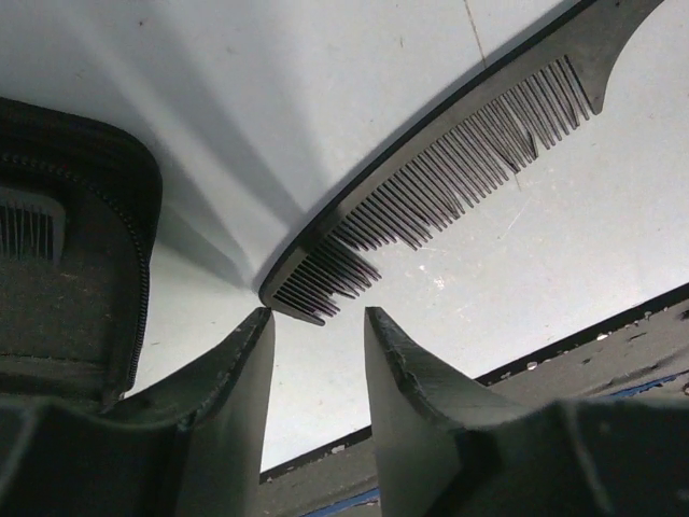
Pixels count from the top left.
I'm checking: point (52,435) further than 2 cm from the camera? Format: JSON Answer: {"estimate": true}
What depth does the camera see point (149,474) at in cm? Format: JSON Answer: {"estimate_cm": 4.7}
the depth at point (128,125) in cm? Format: JSON Answer: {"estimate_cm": 11.0}
closer one? point (94,210) / point (470,195)
Format: JSON Answer: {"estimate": "point (94,210)"}
